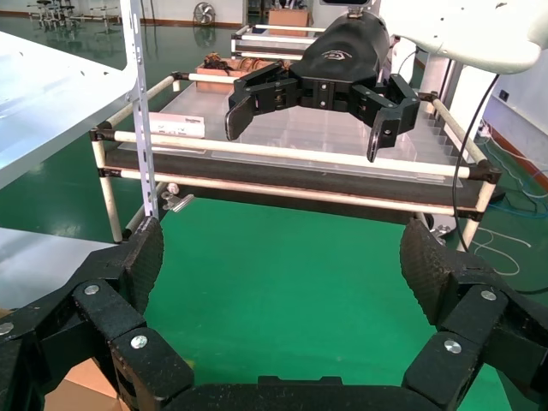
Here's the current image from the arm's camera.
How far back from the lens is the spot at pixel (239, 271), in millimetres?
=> Roughly 703 millimetres.
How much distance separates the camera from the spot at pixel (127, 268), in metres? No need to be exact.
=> Roughly 0.12 metres.
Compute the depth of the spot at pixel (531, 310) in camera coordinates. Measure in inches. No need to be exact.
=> Roughly 4 inches.
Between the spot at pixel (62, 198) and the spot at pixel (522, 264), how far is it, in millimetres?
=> Roughly 2668 millimetres.
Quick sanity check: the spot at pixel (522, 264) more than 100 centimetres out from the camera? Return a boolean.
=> True
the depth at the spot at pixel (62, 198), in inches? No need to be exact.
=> Roughly 87 inches.
